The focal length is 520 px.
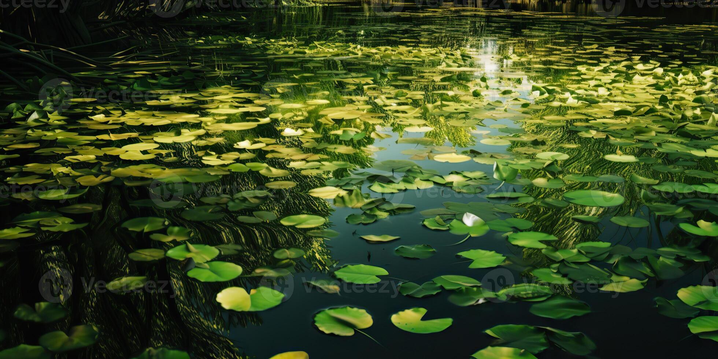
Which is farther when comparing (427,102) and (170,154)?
(427,102)

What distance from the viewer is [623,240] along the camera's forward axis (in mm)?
1372

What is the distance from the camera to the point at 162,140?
211 centimetres

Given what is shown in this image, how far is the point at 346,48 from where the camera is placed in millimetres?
5438

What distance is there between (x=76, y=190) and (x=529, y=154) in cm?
159

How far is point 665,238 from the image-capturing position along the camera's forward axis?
4.52ft

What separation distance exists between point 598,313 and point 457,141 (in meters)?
1.23

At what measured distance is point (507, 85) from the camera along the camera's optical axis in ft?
11.7

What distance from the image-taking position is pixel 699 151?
195cm

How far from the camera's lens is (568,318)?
103cm

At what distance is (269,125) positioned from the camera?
2439 mm

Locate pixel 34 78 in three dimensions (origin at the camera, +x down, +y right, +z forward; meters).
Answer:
(-0.59, -1.92, 3.06)

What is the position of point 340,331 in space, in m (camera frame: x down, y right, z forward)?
(0.29, -0.03, 0.99)

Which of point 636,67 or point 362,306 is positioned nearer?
point 362,306

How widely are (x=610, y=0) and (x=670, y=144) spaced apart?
42.9ft

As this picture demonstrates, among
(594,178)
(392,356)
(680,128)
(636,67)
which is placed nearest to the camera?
(392,356)

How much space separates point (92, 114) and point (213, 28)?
554cm

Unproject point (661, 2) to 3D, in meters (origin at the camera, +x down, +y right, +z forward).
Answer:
(-4.39, 7.52, 12.89)

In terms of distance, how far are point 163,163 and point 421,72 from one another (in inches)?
102

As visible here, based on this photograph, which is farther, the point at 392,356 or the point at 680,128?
the point at 680,128

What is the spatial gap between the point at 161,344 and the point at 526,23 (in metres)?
8.82

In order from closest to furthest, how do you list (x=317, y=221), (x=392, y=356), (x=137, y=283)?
(x=392, y=356) → (x=137, y=283) → (x=317, y=221)

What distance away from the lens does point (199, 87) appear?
3.30 meters
